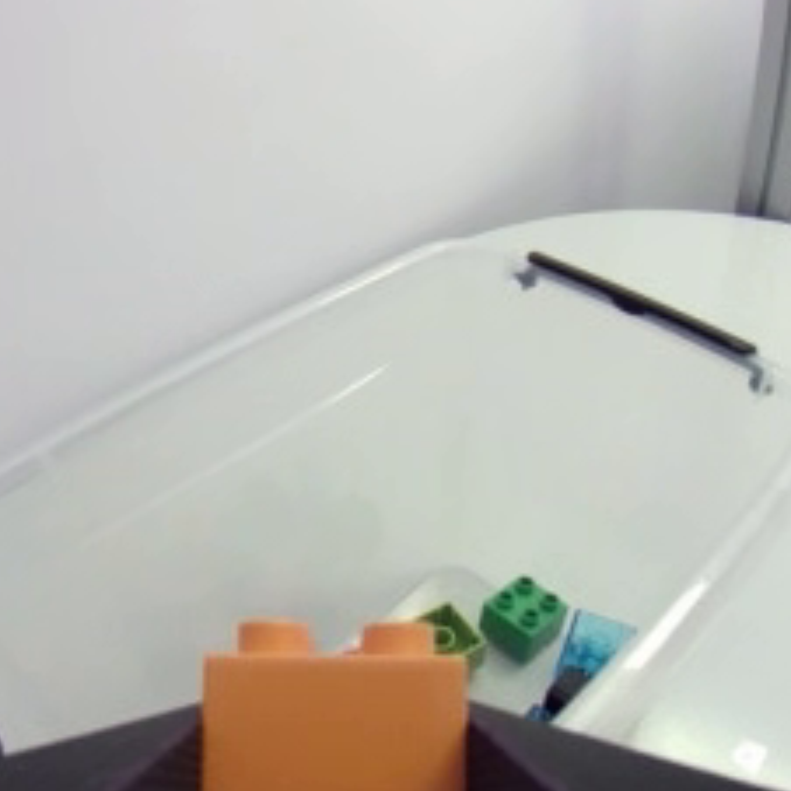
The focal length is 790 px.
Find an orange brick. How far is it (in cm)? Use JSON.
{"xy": [330, 726], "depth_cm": 9.3}
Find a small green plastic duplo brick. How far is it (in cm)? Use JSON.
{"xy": [523, 617], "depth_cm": 37.0}
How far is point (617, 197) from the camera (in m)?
0.964
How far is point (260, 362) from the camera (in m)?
0.291
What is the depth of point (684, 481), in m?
0.300
